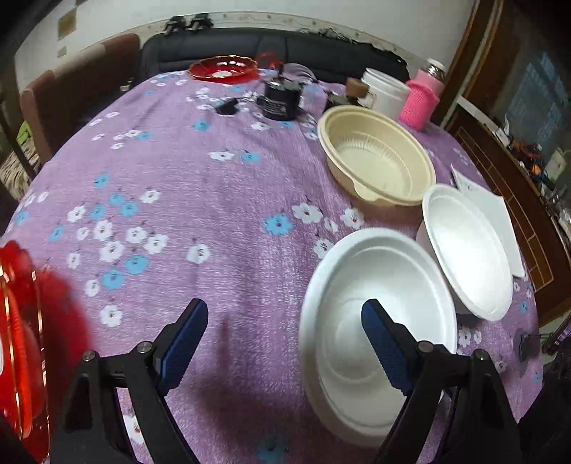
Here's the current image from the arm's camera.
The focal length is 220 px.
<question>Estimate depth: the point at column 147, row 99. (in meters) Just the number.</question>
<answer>0.304</answer>
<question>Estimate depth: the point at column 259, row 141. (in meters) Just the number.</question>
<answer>0.253</answer>
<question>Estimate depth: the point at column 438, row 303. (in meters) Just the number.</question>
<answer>0.130</answer>
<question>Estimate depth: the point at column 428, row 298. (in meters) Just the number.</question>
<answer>0.136</answer>
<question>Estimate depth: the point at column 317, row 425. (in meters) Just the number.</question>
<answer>0.107</answer>
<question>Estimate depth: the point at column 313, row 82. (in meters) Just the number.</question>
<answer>0.283</answer>
